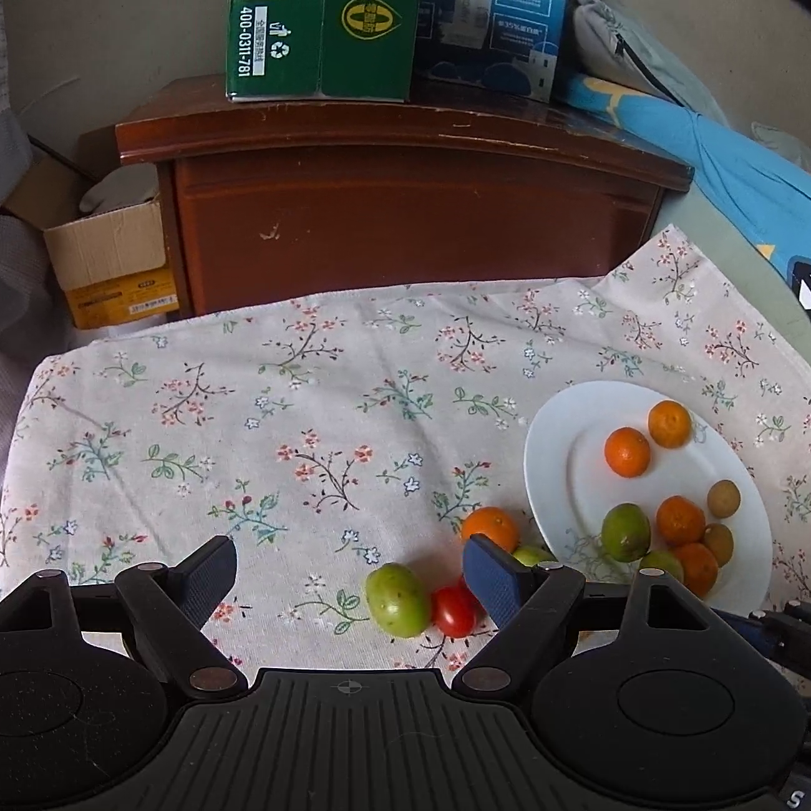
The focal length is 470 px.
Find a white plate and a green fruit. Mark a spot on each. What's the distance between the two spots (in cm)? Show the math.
White plate: at (573, 488), depth: about 25.9 cm
Green fruit: at (400, 604), depth: about 19.4 cm
Gap in the image plane: about 12.1 cm
Depth gap = 25.9 - 19.4 = 6.5 cm
Straight-line distance = sqrt(gap in the image plane^2 + depth gap^2) = sqrt(12.1^2 + 6.5^2) = 13.7 cm
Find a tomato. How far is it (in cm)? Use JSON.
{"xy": [455, 617], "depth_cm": 19.8}
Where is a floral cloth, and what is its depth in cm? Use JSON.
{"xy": [334, 432], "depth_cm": 28.5}
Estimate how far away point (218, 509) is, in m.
0.25
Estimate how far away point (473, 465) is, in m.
0.28
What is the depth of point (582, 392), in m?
0.31
